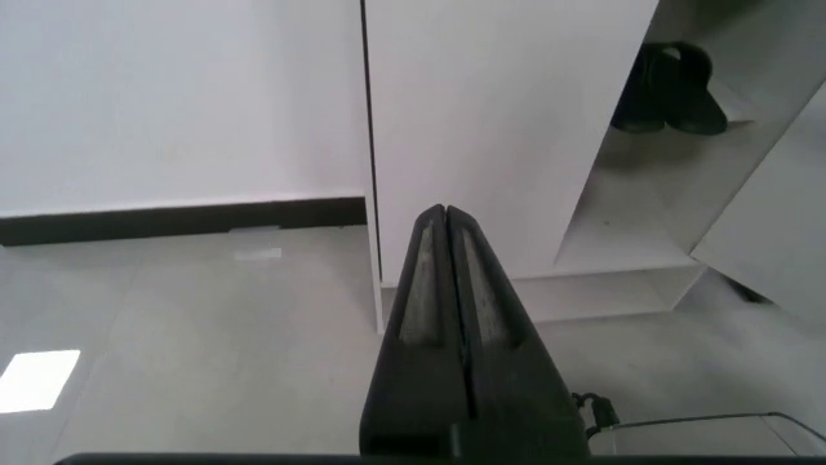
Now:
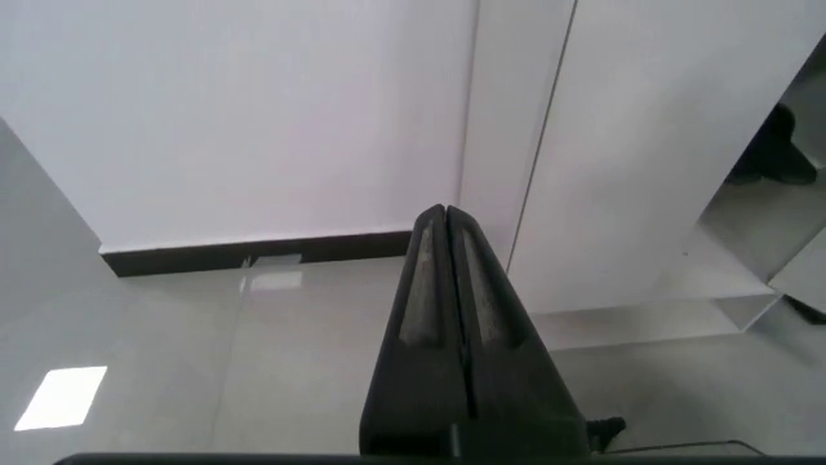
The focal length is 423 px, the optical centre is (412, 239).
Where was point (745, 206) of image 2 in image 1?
[674, 170]
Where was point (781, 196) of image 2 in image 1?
[705, 157]
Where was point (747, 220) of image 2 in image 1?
[676, 186]
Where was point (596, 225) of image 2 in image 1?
[474, 180]
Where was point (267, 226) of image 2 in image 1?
[168, 193]
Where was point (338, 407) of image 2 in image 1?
[217, 384]
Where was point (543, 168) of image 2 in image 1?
[391, 107]
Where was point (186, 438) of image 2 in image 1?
[42, 417]
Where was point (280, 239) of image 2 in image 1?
[183, 207]
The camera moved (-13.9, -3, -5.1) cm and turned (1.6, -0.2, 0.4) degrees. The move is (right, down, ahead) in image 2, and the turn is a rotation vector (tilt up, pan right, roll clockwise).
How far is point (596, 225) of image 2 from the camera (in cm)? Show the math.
Same point in image 1: (474, 180)
Lens distortion: small
Without the rotation = (474, 180) rotated by (-1.6, 0.2, -0.4) degrees = (475, 192)
Disparity in x = 475 - 596 = -121 px
Pixels from centre = 475 - 412 = 63 px
Depth = (focal length * move right - pixels from centre * move ahead) / disparity = (423 * (-13.9) - 63 * (-5.1)) / (-121) = (-5879.7 - (-321.3)) / (-121) = -5558.4 / (-121) = 45.9 cm
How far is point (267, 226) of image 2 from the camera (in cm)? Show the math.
Same point in image 1: (168, 193)
Lens distortion: small
Without the rotation = (168, 193) rotated by (-1.6, 0.2, -0.4) degrees = (170, 207)
Disparity in x = 170 - 267 = -97 px
Pixels from centre = 170 - 412 = -242 px
Depth = (focal length * move right - pixels from centre * move ahead) / disparity = (423 * (-13.9) - (-242) * (-5.1)) / (-97) = (-5879.7 - 1234.2) / (-97) = -7113.9 / (-97) = 73.3 cm
